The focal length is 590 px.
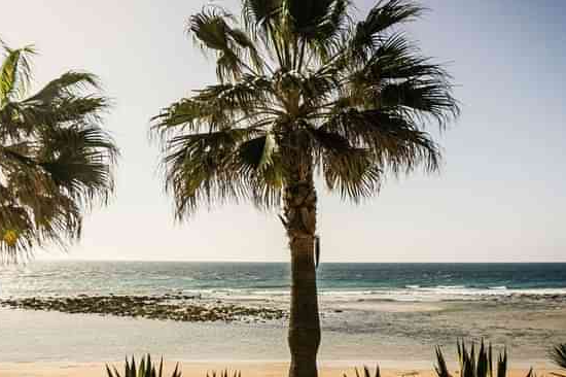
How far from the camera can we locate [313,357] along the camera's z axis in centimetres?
868

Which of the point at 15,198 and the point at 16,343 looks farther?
the point at 16,343

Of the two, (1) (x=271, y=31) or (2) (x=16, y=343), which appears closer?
(1) (x=271, y=31)

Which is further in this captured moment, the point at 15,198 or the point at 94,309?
the point at 94,309

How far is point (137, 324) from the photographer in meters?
36.5

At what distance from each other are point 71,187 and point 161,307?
40.9 m

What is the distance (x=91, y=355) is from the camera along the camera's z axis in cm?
2408

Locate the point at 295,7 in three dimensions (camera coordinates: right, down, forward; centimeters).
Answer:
(18, -257, 842)

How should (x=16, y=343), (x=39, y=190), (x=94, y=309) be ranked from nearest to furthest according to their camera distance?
(x=39, y=190), (x=16, y=343), (x=94, y=309)

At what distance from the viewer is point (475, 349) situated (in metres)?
25.7

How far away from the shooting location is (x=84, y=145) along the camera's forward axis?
28.5ft

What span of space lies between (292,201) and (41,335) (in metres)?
27.0

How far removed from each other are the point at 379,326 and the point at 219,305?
1853cm

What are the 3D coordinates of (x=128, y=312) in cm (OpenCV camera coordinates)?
(-1170, 937, 4355)

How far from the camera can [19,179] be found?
315 inches

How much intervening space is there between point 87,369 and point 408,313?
29008 mm

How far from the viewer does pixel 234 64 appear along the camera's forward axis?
9.05 metres

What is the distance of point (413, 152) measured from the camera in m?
8.78

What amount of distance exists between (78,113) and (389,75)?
466 centimetres

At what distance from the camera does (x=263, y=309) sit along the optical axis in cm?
4594

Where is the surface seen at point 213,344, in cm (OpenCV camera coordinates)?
(-333, 747, 2794)

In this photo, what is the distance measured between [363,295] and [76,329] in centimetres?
3883

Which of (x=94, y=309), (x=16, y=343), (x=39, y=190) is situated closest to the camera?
(x=39, y=190)
